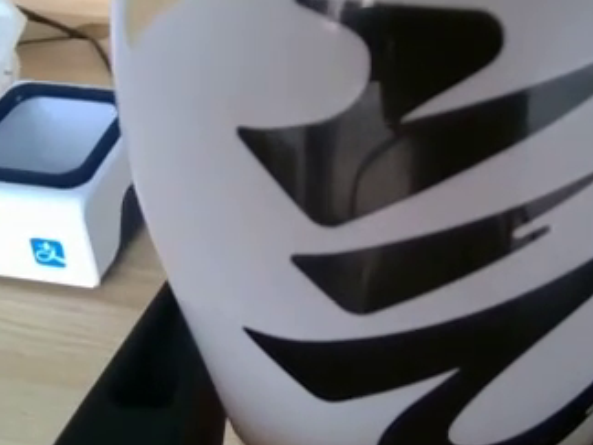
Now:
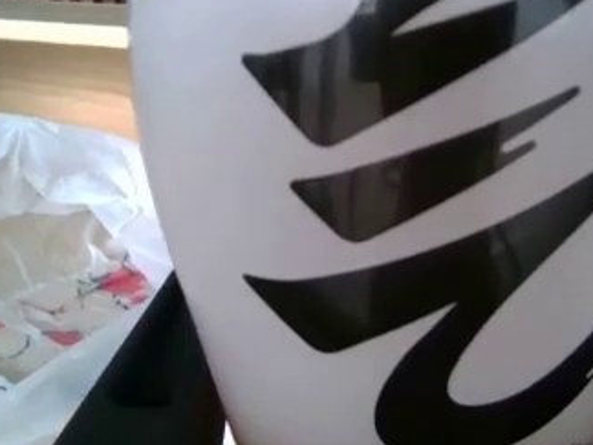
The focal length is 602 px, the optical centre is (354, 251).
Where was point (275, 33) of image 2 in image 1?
moved
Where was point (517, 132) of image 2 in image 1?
moved
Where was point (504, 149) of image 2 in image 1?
moved
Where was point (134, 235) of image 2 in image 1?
out of view
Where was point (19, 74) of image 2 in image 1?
out of view
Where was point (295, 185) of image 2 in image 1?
moved
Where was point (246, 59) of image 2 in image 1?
moved
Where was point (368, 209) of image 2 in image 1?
moved
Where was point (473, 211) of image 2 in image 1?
moved
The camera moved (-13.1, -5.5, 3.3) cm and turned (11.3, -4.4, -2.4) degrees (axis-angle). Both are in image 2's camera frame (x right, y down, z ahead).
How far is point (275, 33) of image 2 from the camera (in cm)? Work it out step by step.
Same point in image 1: it moved, so can't triangulate
Depth ≈ 5.1 cm
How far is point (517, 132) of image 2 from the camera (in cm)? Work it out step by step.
Same point in image 1: it moved, so can't triangulate
Depth ≈ 5.4 cm
